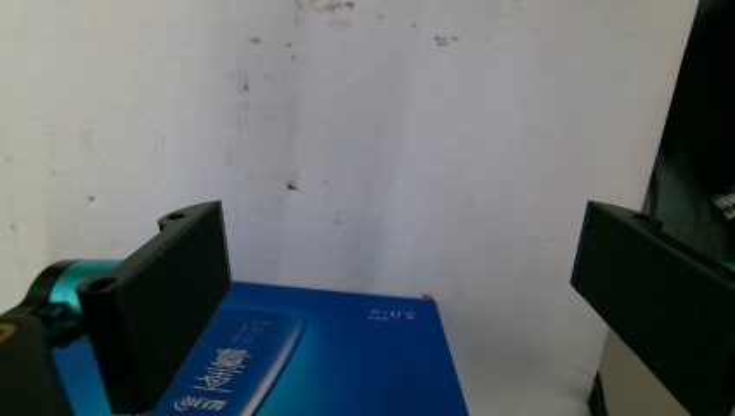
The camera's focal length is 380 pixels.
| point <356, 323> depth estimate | 0.255 metres. |
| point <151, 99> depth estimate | 0.270 metres. |
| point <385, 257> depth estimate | 0.294 metres. |
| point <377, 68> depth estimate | 0.261 metres. |
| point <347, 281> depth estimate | 0.300 metres. |
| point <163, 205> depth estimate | 0.290 metres. |
